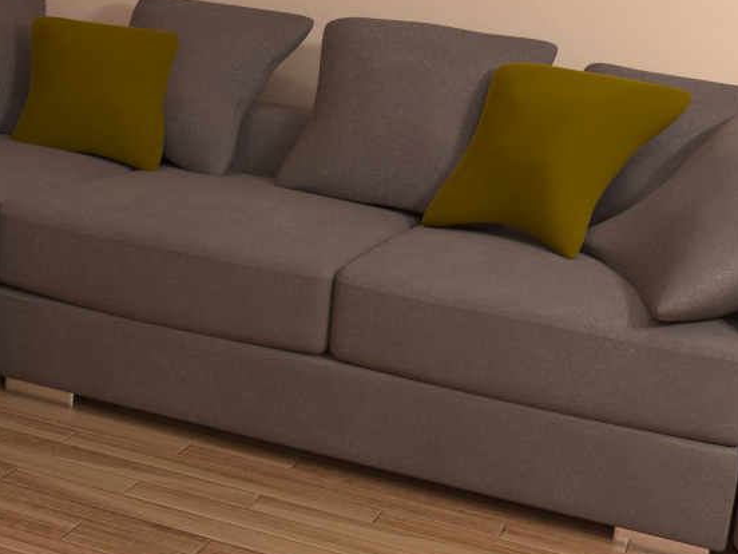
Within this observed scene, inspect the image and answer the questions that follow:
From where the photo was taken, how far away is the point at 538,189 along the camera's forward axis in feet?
10.4

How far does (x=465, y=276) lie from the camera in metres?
2.92

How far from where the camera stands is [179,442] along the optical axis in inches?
125

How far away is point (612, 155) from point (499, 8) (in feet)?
3.78

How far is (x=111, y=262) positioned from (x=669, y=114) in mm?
1523

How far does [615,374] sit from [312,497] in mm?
798

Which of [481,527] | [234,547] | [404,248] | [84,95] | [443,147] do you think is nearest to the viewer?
[234,547]

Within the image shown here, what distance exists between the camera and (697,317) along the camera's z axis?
8.86ft

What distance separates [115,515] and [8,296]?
0.84 meters

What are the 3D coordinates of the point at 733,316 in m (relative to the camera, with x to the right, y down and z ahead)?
(0.87, 0.09, 2.83)

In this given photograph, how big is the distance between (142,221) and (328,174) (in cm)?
72

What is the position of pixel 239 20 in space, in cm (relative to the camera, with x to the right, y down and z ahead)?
(-44, -88, 403)

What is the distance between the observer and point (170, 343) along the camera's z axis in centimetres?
313

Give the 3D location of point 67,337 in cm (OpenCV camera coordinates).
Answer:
(-82, 16, 324)

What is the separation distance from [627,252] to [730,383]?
0.48 metres

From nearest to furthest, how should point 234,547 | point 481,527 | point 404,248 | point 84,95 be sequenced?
point 234,547 → point 481,527 → point 404,248 → point 84,95

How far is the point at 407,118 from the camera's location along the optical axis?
11.6ft

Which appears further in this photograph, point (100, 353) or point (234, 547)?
point (100, 353)

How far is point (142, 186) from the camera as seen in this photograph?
349 cm

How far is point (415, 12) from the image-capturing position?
420 cm

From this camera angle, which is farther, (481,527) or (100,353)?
(100,353)

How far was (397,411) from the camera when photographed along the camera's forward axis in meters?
2.95

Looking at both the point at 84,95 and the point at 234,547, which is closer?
the point at 234,547
